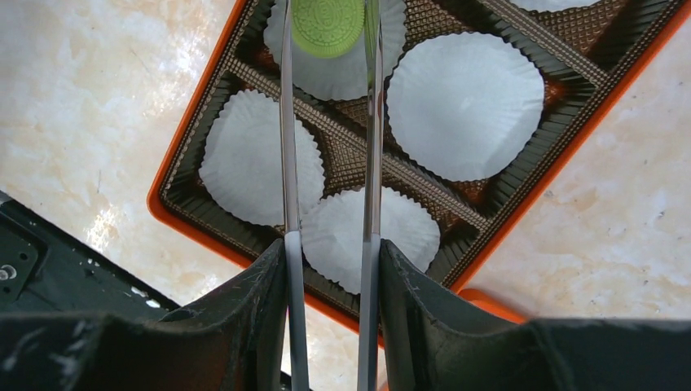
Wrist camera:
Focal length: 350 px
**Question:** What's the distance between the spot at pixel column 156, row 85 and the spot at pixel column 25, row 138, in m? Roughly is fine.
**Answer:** 0.12 m

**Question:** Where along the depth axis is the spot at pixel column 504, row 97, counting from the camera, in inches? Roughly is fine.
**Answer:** I'd say 9 in.

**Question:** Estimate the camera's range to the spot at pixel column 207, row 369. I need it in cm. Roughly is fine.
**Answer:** Depth: 5 cm.

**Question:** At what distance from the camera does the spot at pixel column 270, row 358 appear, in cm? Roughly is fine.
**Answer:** About 9 cm.

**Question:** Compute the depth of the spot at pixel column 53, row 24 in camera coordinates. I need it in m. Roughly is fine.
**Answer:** About 0.25 m from the camera.

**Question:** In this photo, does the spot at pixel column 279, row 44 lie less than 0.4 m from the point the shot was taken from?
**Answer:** Yes.

